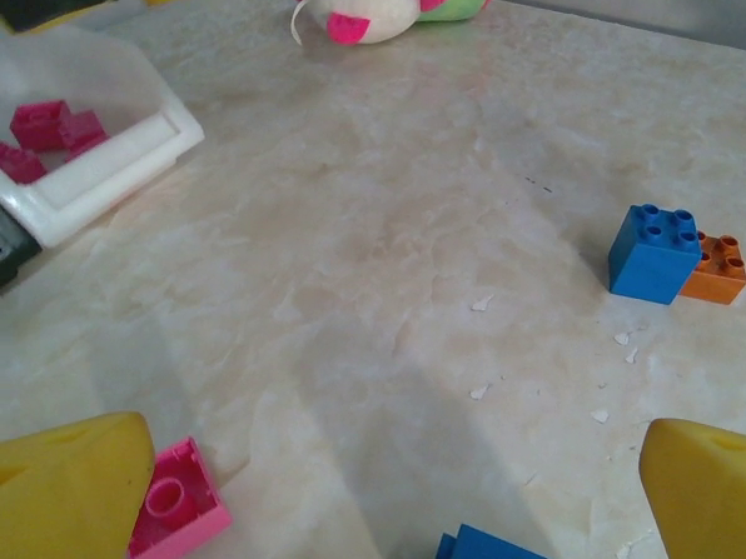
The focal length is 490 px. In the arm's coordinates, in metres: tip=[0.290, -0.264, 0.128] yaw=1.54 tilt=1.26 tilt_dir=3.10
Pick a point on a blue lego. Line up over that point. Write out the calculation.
Blue lego: pixel (655, 253)
Spot straight below the gripper: below the picture
Gap right in the picture ≈ 0.130 m
Gap up in the picture ≈ 0.135 m
Picture right, in the arm's axes = (cos(yaw), sin(yaw)) = (cos(1.54), sin(1.54)) = (0.031, 1.000)
Picture up, in the arm's axes = (-sin(yaw), cos(yaw)) = (-1.000, 0.031)
Move = gap right × picture right + gap up × picture up = 0.130 × (0.031, 1.000) + 0.135 × (-1.000, 0.031) = (-0.131, 0.134) m
Target = tip + move = (0.290, -0.264) + (-0.131, 0.134) = (0.159, -0.130) m
Length of the move = √((-0.131)² + 0.134²) = 0.187 m
Lined up before the move (within 0.02 m)? 0.187 ≥ 0.02, so no
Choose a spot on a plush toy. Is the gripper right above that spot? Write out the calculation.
Plush toy: pixel (366, 1)
Spot straight below the gripper: below the picture
Gap right in the picture ≈ -0.025 m
Gap up in the picture ≈ 0.427 m
Picture right, in the arm's axes = (cos(yaw), sin(yaw)) = (cos(1.54), sin(1.54)) = (0.031, 1.000)
Picture up, in the arm's axes = (-sin(yaw), cos(yaw)) = (-1.000, 0.031)
Move = gap right × picture right + gap up × picture up = -0.025 × (0.031, 1.000) + 0.427 × (-1.000, 0.031) = (-0.428, -0.012) m
Target = tip + move = (0.290, -0.264) + (-0.428, -0.012) = (-0.138, -0.276) m
Length of the move = √((-0.428)² + (-0.012)²) = 0.428 m
Lined up (within 0.02 m)? 0.428 ≥ 0.02, so no
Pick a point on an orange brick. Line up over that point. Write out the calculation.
Orange brick: pixel (719, 278)
Spot straight below the gripper: below the picture
Gap right in the picture ≈ 0.169 m
Gap up in the picture ≈ 0.133 m
Picture right, in the arm's axes = (cos(yaw), sin(yaw)) = (cos(1.54), sin(1.54)) = (0.031, 1.000)
Picture up, in the arm's axes = (-sin(yaw), cos(yaw)) = (-1.000, 0.031)
Move = gap right × picture right + gap up × picture up = 0.169 × (0.031, 1.000) + 0.133 × (-1.000, 0.031) = (-0.128, 0.173) m
Target = tip + move = (0.290, -0.264) + (-0.128, 0.173) = (0.162, -0.091) m
Length of the move = √((-0.128)² + 0.173²) = 0.215 m
Lined up before the move (within 0.02 m)? 0.215 ≥ 0.02, so no
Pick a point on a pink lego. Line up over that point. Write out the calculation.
Pink lego: pixel (34, 124)
Spot straight below the gripper: below the picture
Gap right in the picture ≈ -0.247 m
Gap up in the picture ≈ 0.262 m
Picture right, in the arm's axes = (cos(yaw), sin(yaw)) = (cos(1.54), sin(1.54)) = (0.031, 1.000)
Picture up, in the arm's axes = (-sin(yaw), cos(yaw)) = (-1.000, 0.031)
Move = gap right × picture right + gap up × picture up = -0.247 × (0.031, 1.000) + 0.262 × (-1.000, 0.031) = (-0.270, -0.239) m
Target = tip + move = (0.290, -0.264) + (-0.270, -0.239) = (0.020, -0.503) m
Length of the move = √((-0.270)² + (-0.239)²) = 0.361 m
Lined up before the move (within 0.02 m)? 0.361 ≥ 0.02, so no
